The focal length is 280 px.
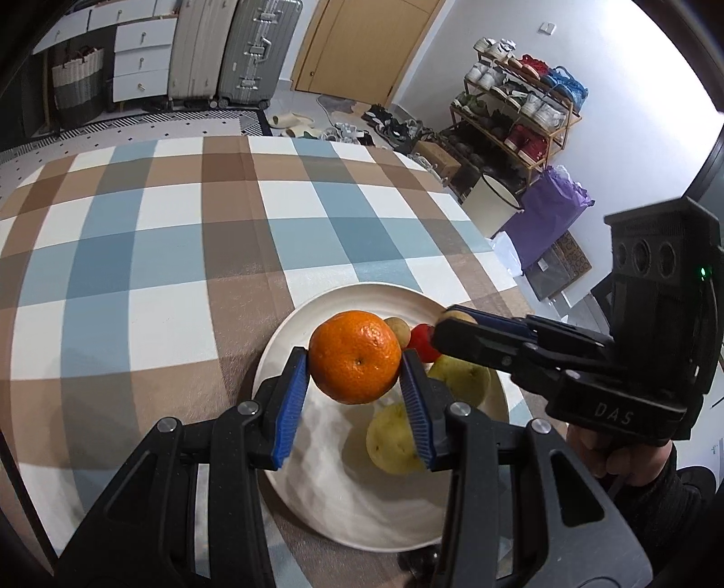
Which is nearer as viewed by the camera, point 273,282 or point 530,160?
point 273,282

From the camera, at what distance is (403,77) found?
216.1 cm

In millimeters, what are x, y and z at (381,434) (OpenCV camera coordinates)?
(16, 90, 149)

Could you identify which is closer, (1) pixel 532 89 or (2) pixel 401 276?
(2) pixel 401 276

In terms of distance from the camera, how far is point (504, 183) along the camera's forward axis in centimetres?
135.5

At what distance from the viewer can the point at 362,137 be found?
128.3 centimetres

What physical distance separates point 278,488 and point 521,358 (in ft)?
0.504

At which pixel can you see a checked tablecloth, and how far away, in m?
(181, 235), 0.222 m

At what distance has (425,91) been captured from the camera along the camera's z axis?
208.3 cm

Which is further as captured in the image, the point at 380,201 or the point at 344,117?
the point at 344,117

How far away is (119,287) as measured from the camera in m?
0.169

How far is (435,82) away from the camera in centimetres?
195.4

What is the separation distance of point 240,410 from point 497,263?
0.429m

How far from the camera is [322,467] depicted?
0.514 feet

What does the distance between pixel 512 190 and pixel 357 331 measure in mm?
1594

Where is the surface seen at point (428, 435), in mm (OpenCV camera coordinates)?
(21, 43, 69)

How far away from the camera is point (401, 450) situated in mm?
139

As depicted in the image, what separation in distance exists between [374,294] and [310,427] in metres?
0.121

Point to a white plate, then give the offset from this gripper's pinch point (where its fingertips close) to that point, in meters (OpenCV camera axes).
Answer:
[353, 298], offset (-0.001, -0.023, 0.098)
